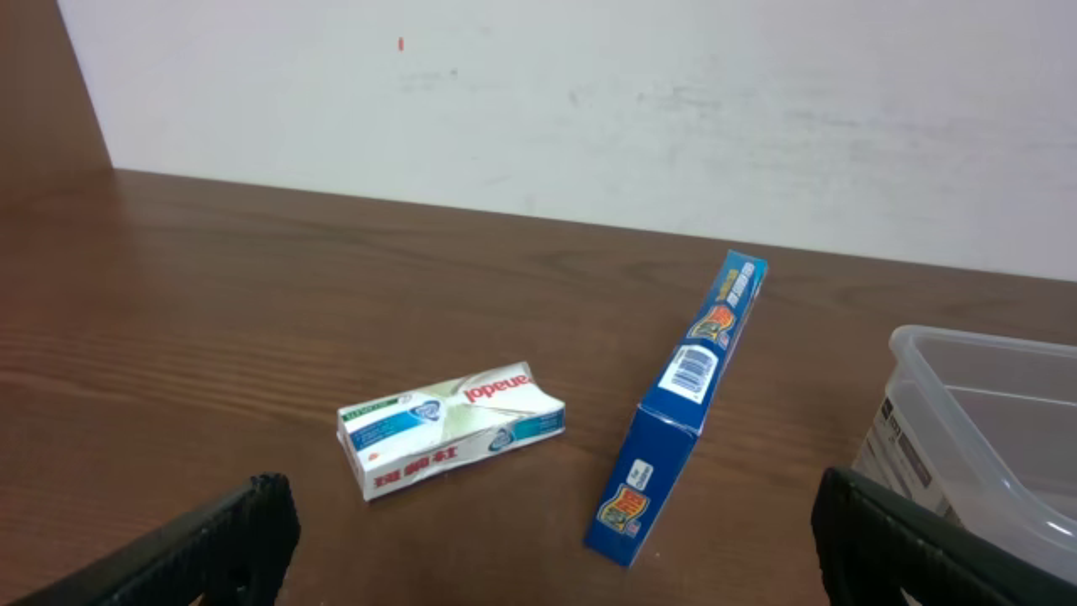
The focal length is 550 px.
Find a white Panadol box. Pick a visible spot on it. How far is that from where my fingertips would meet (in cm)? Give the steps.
Where the fingertips would meet: at (537, 497), depth ≈ 9.5 cm
White Panadol box: at (421, 431), depth ≈ 28.5 cm
Forward = object depth − fingertip depth = 28.5 − 9.5 = 19.0 cm
Right of the fingertips ≈ -6.2 cm
Down from the fingertips ≈ 3.3 cm
Straight-line distance = √(forward² + right² + down²) = √(19.0² + (-6.2)² + 3.3²) = 20.3 cm
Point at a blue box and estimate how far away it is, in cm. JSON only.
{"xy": [670, 411], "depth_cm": 21.1}
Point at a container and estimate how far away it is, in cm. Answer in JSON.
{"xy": [970, 445], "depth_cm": 21.8}
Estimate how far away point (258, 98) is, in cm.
55.9
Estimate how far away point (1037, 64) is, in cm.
48.7
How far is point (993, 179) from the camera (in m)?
0.543
